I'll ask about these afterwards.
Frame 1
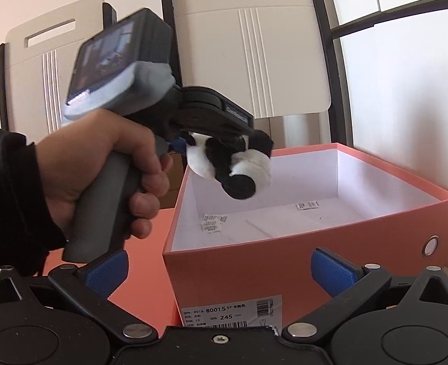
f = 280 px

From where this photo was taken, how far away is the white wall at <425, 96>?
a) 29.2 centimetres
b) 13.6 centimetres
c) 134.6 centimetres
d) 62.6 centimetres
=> a)
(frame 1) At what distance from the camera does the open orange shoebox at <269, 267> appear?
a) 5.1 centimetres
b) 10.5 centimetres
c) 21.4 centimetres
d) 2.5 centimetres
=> c)
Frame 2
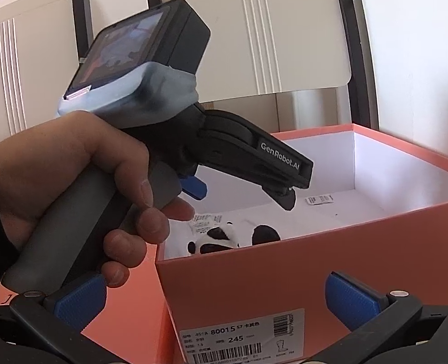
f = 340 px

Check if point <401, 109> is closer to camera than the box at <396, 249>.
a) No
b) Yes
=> a)
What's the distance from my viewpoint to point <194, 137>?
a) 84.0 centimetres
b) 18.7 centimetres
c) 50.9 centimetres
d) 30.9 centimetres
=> b)
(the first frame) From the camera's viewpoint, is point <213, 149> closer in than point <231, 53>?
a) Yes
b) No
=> a)
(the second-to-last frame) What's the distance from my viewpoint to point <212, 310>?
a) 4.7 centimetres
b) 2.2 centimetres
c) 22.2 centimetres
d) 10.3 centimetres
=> c)
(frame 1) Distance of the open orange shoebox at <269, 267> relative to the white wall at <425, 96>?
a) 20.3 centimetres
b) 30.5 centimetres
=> b)
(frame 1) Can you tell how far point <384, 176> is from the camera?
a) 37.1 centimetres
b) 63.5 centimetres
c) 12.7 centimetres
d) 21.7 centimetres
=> a)
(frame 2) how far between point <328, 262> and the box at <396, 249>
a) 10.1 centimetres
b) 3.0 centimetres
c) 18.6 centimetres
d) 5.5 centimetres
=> d)
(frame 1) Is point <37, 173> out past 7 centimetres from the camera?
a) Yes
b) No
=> a)
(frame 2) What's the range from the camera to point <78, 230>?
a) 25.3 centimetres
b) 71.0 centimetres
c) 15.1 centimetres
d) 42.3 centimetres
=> c)
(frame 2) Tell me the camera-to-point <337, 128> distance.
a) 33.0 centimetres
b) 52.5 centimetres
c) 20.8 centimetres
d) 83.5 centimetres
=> b)
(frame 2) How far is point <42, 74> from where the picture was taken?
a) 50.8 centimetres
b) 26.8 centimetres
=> a)
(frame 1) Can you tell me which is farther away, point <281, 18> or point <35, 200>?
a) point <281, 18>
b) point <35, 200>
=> a)
